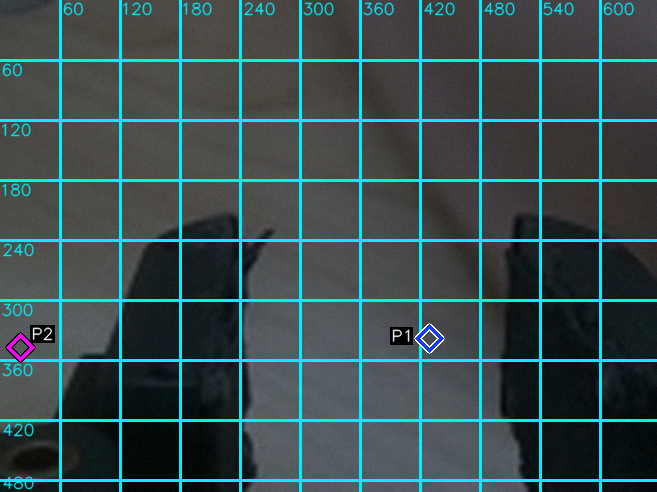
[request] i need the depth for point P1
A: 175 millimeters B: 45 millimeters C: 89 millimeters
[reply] A
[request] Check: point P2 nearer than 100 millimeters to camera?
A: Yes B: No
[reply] B
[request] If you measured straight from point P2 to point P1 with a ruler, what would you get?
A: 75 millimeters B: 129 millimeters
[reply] A
